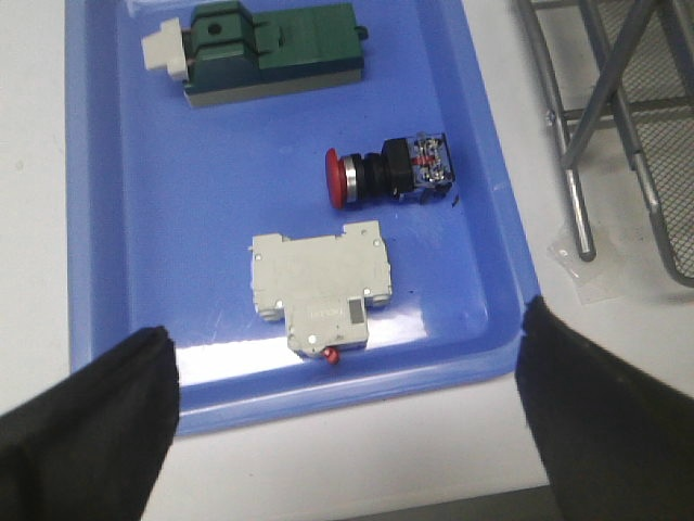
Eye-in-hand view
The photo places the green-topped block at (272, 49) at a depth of three hundred forty-three millimetres.
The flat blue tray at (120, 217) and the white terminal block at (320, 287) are one hundred forty-two millimetres apart.
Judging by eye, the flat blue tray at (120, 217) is three hundred thirty-nine millimetres from the camera.
